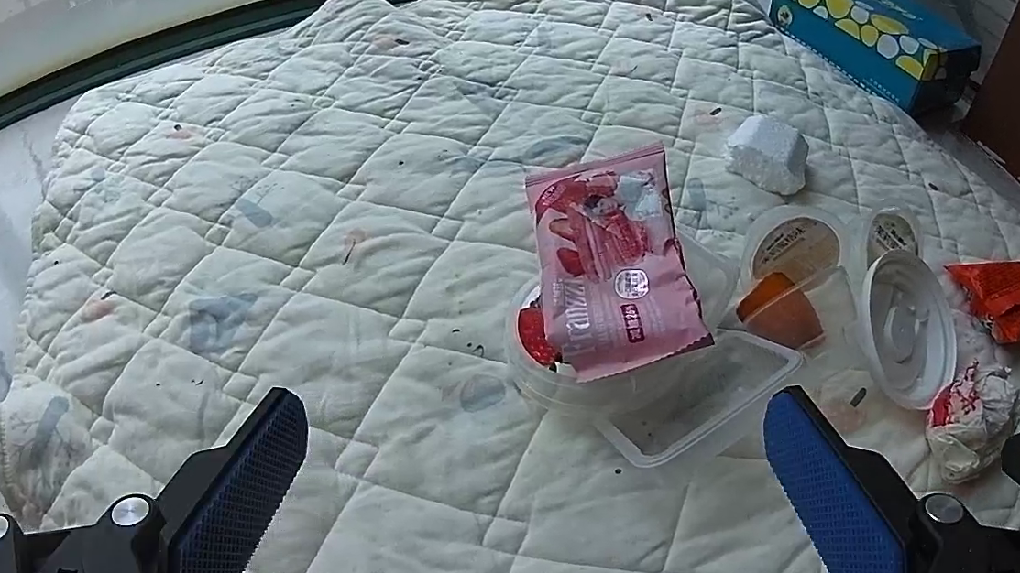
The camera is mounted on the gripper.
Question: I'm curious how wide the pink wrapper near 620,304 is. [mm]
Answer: 68 mm

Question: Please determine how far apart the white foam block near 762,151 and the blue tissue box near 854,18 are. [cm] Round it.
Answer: 27 cm

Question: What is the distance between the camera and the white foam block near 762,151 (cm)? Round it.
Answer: 37 cm

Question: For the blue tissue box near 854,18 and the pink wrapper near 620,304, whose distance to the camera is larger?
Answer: The blue tissue box

